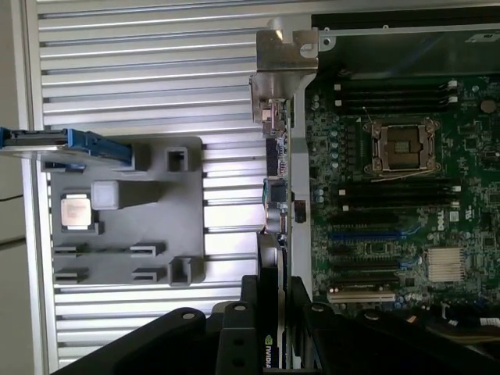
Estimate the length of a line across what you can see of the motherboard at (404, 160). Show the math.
Physical size ≈ 30.4 cm
Opposite edges: (402, 79), (410, 307)
Size in pixels = √((410 − 402)² + (307 − 79)²) = 228 px
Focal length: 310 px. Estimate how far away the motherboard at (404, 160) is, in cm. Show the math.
Depth = focal length × physical size / size in pixels = 310 × 30.4 / 228 = 41.3 cm
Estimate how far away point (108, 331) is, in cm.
44.8
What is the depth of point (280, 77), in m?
0.15
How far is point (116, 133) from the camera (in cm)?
44.0
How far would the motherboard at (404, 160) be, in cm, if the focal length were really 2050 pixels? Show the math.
Depth = focal length × physical size / size in pixels = 2050 × 30.4 / 228 = 273.3 cm
